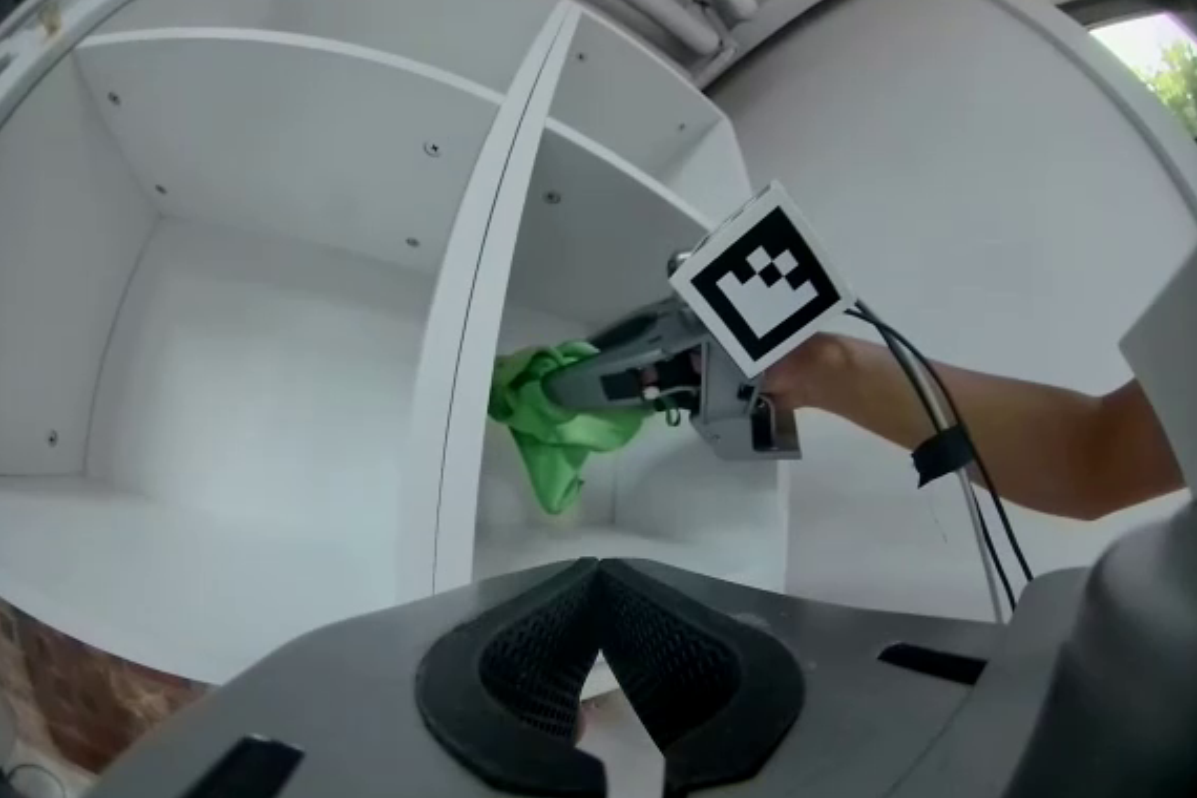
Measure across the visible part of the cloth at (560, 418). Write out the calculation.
Physical size ≈ 10.8 cm
Endpoints: (503, 355), (593, 454)
Size in the image = sqrt((593 - 503)^2 + (454 - 355)^2) = 134 px
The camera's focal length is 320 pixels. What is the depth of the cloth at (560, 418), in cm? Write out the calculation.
Distance from the camera = focal length * physical size / size in the image = 320 * 10.8 / 134 = 25.8 cm
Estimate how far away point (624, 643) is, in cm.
8.7
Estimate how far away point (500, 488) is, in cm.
36.4
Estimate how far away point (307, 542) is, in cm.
24.1
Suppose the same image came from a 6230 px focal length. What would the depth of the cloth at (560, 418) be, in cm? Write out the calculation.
Distance from the camera = focal length * physical size / size in the image = 6230 * 10.8 / 134 = 502.1 cm
